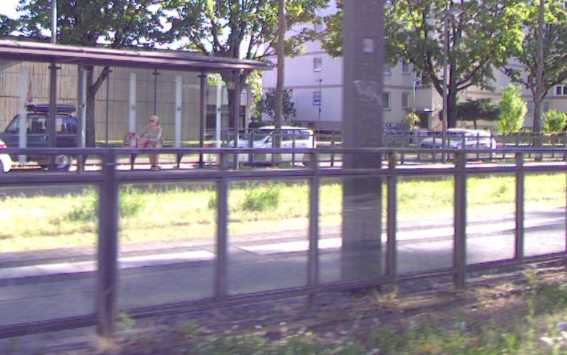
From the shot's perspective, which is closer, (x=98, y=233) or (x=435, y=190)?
(x=98, y=233)

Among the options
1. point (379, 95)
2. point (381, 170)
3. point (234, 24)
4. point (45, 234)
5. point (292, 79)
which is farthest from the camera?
point (292, 79)

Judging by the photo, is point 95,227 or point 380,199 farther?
point 95,227

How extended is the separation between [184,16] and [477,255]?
2582 centimetres

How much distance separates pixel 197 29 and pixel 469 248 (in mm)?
32136

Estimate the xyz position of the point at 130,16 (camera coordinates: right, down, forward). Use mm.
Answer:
(-6399, -6457, 28687)

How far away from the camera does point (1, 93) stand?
3640cm

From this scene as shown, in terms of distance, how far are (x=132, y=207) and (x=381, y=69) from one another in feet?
18.1

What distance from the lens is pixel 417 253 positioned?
19.8ft

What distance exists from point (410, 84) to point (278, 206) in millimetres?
51655

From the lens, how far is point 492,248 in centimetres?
675

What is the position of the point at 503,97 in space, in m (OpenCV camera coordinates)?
(18.39, -6.76, 64.31)

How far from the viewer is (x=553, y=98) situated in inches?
2996

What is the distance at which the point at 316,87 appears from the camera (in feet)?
200

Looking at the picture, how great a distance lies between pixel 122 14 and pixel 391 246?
1027 inches

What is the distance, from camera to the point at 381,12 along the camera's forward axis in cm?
501

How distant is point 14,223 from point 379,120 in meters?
5.01

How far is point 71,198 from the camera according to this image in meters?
11.0

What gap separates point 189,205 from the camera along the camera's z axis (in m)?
10.3

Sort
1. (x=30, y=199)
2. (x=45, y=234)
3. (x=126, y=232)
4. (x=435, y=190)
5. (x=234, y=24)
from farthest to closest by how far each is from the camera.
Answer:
(x=234, y=24)
(x=435, y=190)
(x=30, y=199)
(x=126, y=232)
(x=45, y=234)

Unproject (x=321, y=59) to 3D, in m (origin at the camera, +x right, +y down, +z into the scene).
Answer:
(3.04, -9.46, 60.05)

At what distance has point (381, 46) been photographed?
16.4 feet

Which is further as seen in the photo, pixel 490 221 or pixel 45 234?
pixel 490 221
